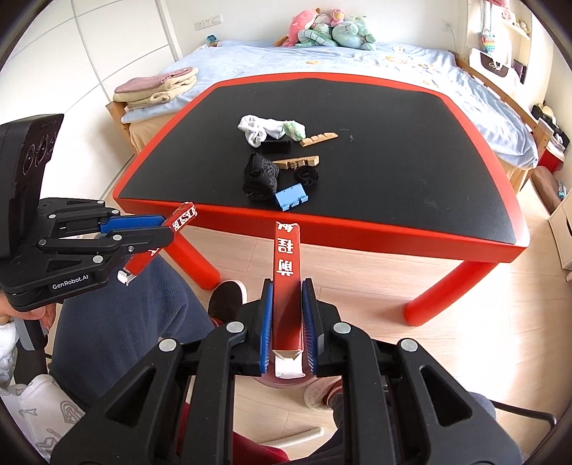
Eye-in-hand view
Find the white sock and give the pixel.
(260,126)

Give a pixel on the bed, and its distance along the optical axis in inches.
(375,60), 30.9in

